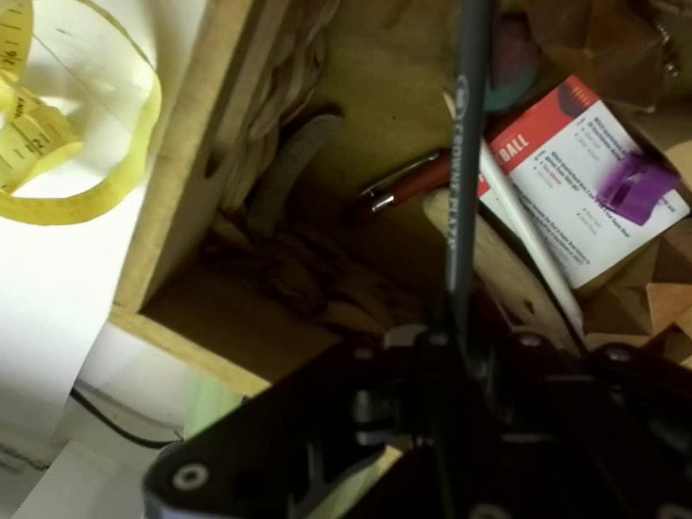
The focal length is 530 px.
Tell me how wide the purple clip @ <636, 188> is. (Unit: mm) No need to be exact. 22 millimeters
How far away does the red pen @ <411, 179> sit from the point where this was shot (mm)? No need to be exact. 245 millimeters
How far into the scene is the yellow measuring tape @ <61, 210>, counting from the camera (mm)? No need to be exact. 258 millimeters
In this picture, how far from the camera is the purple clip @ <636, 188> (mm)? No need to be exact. 223 millimeters
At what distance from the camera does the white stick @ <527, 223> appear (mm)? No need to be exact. 240 millimeters
